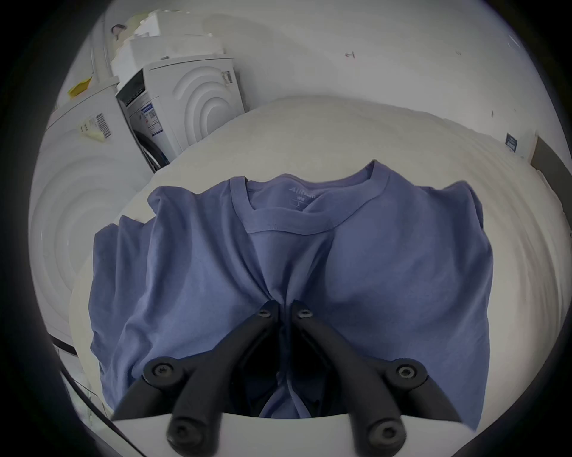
<question>In this image, is the point at (388, 291) over 6.5 centimetres away from the camera?</question>
<answer>Yes.</answer>
<question>Who's farther from the camera here, the point at (398, 350) or the point at (140, 275)?</question>
<answer>The point at (140, 275).</answer>
<question>Length of the straight line joining the point at (165, 325) and the point at (305, 271)?</question>
<answer>12.2 centimetres.</answer>
<question>depth of the point at (396, 150)</question>
<answer>21.3 centimetres.</answer>
<question>Range to the point at (165, 325)?</question>
<answer>9.9 centimetres.</answer>
